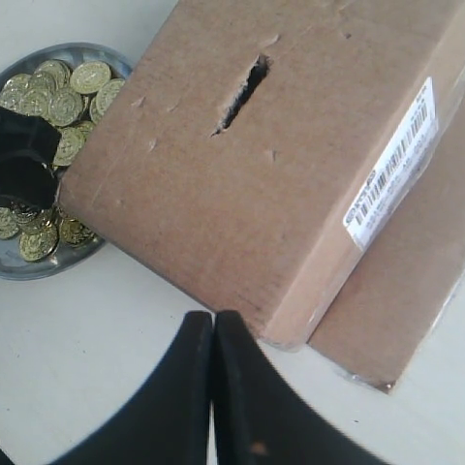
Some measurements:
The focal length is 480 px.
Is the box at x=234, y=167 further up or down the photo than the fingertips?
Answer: Up.
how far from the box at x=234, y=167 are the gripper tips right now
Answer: 11.1 cm.
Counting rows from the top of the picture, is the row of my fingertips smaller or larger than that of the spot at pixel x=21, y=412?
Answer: Smaller.
